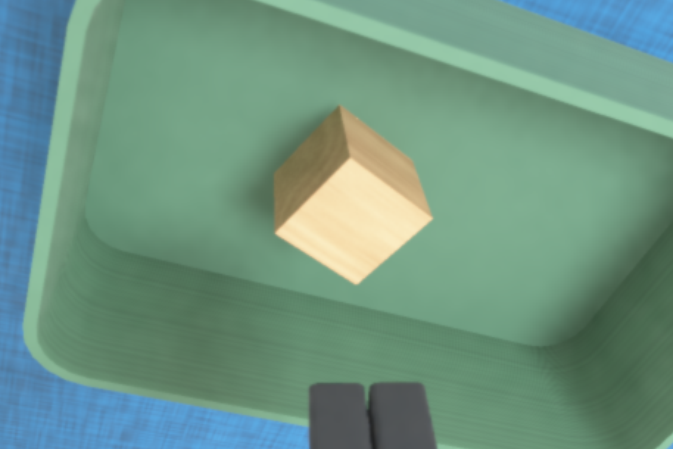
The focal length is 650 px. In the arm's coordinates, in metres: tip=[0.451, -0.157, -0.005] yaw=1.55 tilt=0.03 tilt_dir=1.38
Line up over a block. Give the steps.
Block: pixel (348, 196)
Going straight down, the gripper lands at: (342, 255)
Error right in the picture: about 0.001 m
Error up in the picture: about 0.019 m
Picture right, in the arm's axes = (cos(yaw), sin(yaw)) = (cos(1.55), sin(1.55)) = (0.021, 1.000)
Picture up, in the arm's axes = (-sin(yaw), cos(yaw)) = (-1.000, 0.021)
Move = error right * picture right + error up * picture up = 0.001 * (0.021, 1.000) + 0.019 * (-1.000, 0.021) = (-0.019, 0.001) m
New position = tip + move = (0.451, -0.157) + (-0.019, 0.001) = (0.432, -0.156) m
Length of the move = sqrt((-0.019)^2 + 0.001^2) = 0.019 m
Lined up to begin with (within 0.02 m)? 0.019 < 0.02, so yes
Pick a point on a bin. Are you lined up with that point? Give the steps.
Bin: pixel (535, 202)
Going straight down, the gripper lands at: (342, 255)
Error right in the picture: about 0.062 m
Error up in the picture: about -0.006 m (measured parallel to the ground, though from here the point appears above the landing spot)
Picture right, in the arm's axes = (cos(yaw), sin(yaw)) = (cos(1.55), sin(1.55)) = (0.021, 1.000)
Picture up, in the arm's axes = (-sin(yaw), cos(yaw)) = (-1.000, 0.021)
Move = error right * picture right + error up * picture up = 0.062 * (0.021, 1.000) + (-0.006) * (-1.000, 0.021) = (0.007, 0.062) m
New position = tip + move = (0.451, -0.157) + (0.007, 0.062) = (0.458, -0.095) m
Length of the move = sqrt(0.007^2 + 0.062^2) = 0.062 m
Lined up (within 0.02 m)? 0.062 >= 0.02, so no
